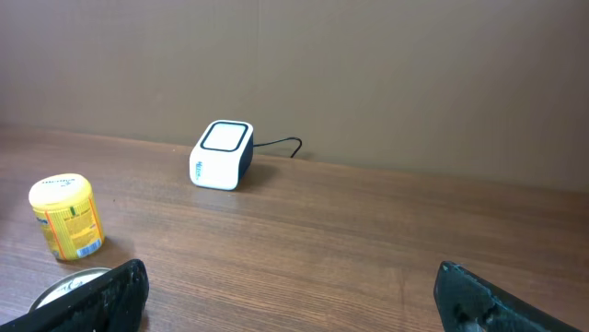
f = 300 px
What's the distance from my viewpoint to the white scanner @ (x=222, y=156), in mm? 506 mm
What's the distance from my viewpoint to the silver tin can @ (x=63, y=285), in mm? 281 mm
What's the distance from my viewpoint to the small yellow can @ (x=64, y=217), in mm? 329 mm
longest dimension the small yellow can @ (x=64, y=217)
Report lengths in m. 0.102 m
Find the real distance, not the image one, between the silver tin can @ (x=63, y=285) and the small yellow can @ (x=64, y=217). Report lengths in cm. 8.2 cm
